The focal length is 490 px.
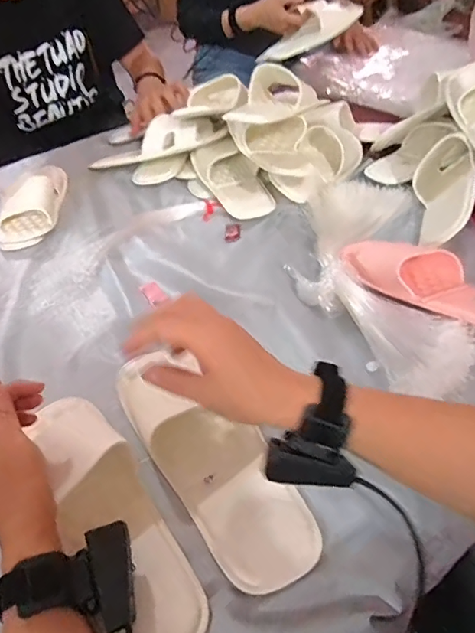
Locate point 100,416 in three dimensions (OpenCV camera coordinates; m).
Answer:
(-0.140, 0.100, 0.494)

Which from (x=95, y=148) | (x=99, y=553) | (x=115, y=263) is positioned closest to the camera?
(x=99, y=553)

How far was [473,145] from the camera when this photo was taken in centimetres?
67.7

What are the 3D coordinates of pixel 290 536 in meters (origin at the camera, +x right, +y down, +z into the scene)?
(0.042, 0.182, 0.420)

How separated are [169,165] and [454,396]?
1.939 feet

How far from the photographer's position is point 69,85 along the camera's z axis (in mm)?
1128

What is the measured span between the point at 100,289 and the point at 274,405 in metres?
0.374

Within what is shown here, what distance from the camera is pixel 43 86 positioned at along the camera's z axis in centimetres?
110.8

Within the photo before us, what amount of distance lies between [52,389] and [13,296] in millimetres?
191

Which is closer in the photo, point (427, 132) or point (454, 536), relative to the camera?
point (454, 536)

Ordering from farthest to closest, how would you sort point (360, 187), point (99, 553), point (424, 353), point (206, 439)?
point (360, 187) → point (424, 353) → point (206, 439) → point (99, 553)

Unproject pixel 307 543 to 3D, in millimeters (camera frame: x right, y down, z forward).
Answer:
(56, 186, 416)

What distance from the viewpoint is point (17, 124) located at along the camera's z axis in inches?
43.58

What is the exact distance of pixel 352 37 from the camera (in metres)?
1.235

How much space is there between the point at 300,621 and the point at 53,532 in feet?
0.653

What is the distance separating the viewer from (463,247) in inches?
26.71

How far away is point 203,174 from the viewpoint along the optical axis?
824 mm

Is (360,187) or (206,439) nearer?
(206,439)

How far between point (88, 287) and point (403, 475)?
1.502ft

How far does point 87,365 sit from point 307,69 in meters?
0.993

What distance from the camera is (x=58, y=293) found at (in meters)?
0.656

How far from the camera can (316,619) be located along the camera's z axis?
0.384m

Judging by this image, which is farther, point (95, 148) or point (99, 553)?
point (95, 148)
